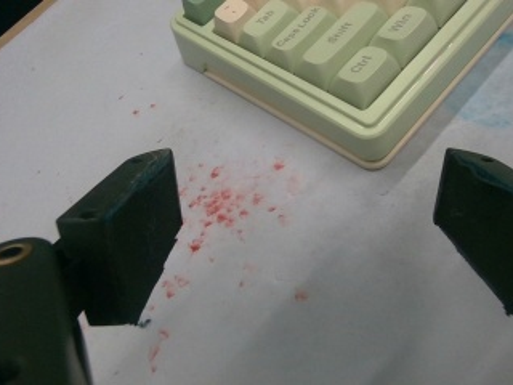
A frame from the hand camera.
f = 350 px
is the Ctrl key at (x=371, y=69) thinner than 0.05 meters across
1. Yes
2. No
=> 1
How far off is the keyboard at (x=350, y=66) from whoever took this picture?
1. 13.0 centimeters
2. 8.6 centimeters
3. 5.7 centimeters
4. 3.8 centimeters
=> 1
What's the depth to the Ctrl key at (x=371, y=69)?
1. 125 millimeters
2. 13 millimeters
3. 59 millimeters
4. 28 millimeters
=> 1
